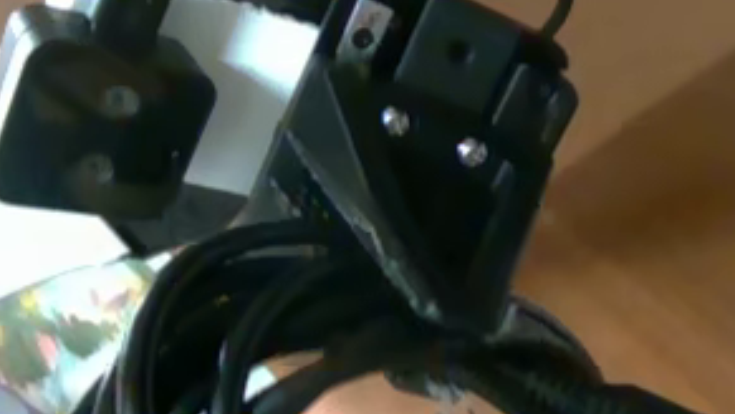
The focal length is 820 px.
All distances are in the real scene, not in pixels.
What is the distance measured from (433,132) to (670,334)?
1.898ft

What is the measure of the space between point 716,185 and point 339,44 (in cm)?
73.7

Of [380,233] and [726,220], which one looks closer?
[380,233]

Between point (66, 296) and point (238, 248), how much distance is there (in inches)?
103.95

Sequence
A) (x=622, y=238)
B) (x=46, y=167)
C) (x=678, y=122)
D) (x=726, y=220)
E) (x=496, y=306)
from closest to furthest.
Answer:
1. (x=496, y=306)
2. (x=46, y=167)
3. (x=726, y=220)
4. (x=622, y=238)
5. (x=678, y=122)

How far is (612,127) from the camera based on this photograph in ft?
3.496

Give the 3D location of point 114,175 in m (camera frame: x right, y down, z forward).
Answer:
(-0.060, -0.008, 0.216)

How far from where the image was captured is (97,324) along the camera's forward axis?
2.716 meters

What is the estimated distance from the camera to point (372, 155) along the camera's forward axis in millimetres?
185

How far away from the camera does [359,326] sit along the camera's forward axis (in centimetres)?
17.2

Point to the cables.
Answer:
(261,349)

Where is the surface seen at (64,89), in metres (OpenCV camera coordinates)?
(-0.067, -0.027, 0.202)

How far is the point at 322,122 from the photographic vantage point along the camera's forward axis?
7.66 inches

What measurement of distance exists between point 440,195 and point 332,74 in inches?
1.55

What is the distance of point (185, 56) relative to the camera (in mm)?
216

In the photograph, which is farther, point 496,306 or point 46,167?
point 46,167

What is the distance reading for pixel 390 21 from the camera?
21.4 centimetres

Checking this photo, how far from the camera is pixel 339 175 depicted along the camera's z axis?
0.185 meters
